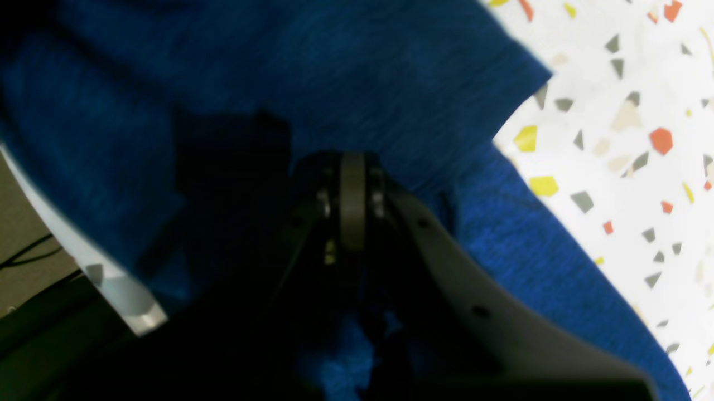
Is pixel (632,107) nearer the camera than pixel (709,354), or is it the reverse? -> pixel (632,107)
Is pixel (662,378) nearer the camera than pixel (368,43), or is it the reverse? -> pixel (368,43)
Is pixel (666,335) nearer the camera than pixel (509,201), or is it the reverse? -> pixel (509,201)
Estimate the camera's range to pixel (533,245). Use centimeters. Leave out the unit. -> 14.3
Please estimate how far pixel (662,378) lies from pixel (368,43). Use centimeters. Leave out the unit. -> 23.1
